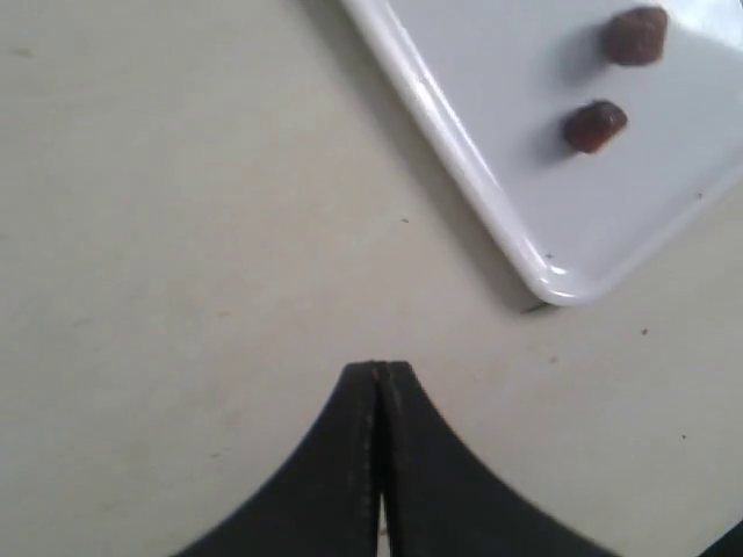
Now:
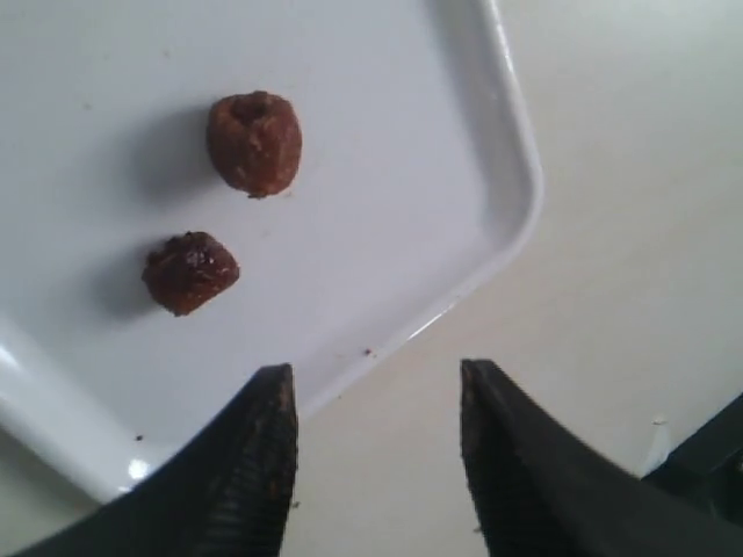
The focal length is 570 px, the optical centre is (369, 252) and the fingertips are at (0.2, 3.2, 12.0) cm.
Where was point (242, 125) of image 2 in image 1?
[637, 19]
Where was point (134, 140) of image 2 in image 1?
[560, 46]
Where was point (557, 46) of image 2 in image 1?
out of view
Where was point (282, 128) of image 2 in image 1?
[664, 16]
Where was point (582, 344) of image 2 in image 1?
out of view
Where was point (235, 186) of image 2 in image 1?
[624, 63]
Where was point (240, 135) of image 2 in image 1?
[639, 23]
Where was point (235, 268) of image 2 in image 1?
[626, 121]
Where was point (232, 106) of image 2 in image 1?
[626, 13]
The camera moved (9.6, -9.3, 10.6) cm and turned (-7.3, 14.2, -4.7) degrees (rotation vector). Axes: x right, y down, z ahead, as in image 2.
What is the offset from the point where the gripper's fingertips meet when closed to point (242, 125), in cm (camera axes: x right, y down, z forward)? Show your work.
Same point in image 1: (637, 19)
Lens distortion: small
With the camera's turn undone = (637, 19) rotated by (7.3, -14.2, 4.7) degrees = (510, -29)
Shift in x = 510 - 242 = 268 px
Pixels from centre = 510 - 369 = 141 px
Depth = (focal length * move right - pixels from centre * move ahead) / shift = (570 * 9.6 - 141 * 10.6) / 268 = (5472 - 1494.6) / 268 = 3977.4 / 268 = 14.8 cm
Right of the camera = (x - centre x) * depth / focal length = (242 - 369) * 14.8 / 570 = -3.3 cm
Down from the camera = (y - centre y) * depth / focal length = (125 - 252) * 14.8 / 570 = -3.3 cm
From the fingertips = (right, down, depth) - fingertips = (-3.3, -3.3, 14.8) - (0.2, 3.2, 12.0) = (-3.5, -6.5, 2.8) cm
If I closed now, would that point be between the fingertips? no
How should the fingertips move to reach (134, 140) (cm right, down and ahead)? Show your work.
Same point in image 1: (560, 46)
Lens distortion: small
With the camera's turn undone = (560, 46) rotated by (7.3, -14.2, 4.7) degrees = (437, -16)
Shift in x = 437 - 134 = 303 px
Pixels from centre = 437 - 369 = 68 px
Depth = (focal length * move right - pixels from centre * move ahead) / shift = (570 * 9.6 - 68 * 10.6) / 303 = (5472 - 720.8) / 303 = 4751.2 / 303 = 15.7 cm
Right of the camera = (x - centre x) * depth / focal length = (134 - 369) * 15.7 / 570 = -6.5 cm
Down from the camera = (y - centre y) * depth / focal length = (140 - 252) * 15.7 / 570 = -3.1 cm
From the fingertips = (right, down, depth) - fingertips = (-6.5, -3.1, 15.7) - (0.2, 3.2, 12.0) = (-6.7, -6.3, 3.7) cm
If I closed now, would that point be between the fingertips? no
